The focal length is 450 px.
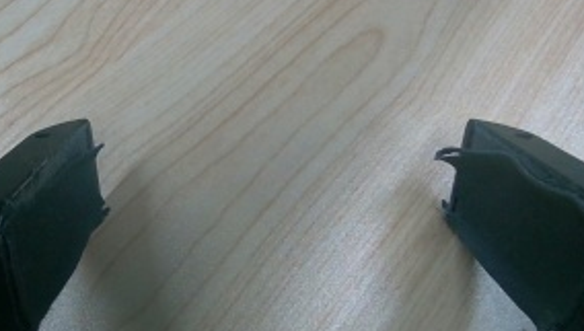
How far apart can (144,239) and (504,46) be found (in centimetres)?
10.8

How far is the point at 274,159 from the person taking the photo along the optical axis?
0.354ft

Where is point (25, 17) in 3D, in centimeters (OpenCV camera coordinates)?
(-7.4, -4.1, 11.5)

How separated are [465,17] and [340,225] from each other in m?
0.072

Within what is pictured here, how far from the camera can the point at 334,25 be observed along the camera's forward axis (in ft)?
0.409

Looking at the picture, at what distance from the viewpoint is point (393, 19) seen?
0.419ft

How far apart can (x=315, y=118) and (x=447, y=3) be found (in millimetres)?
55

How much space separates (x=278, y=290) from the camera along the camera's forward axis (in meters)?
0.097

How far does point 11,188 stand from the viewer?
63 mm

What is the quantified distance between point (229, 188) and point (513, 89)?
0.079 m

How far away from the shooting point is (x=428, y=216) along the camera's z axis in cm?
10.7

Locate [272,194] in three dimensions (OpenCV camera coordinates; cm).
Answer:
(-0.5, 0.7, 10.5)

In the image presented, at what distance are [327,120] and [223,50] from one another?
1.33 inches

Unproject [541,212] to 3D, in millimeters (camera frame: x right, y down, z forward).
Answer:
(39, 7, 75)

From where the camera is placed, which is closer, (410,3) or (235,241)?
(235,241)

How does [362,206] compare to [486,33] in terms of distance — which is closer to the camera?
[362,206]

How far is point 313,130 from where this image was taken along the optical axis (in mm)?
112

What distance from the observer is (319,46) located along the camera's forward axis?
0.398 ft

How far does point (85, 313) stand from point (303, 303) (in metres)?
0.047

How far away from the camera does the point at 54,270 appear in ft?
0.235

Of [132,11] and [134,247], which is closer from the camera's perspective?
[134,247]
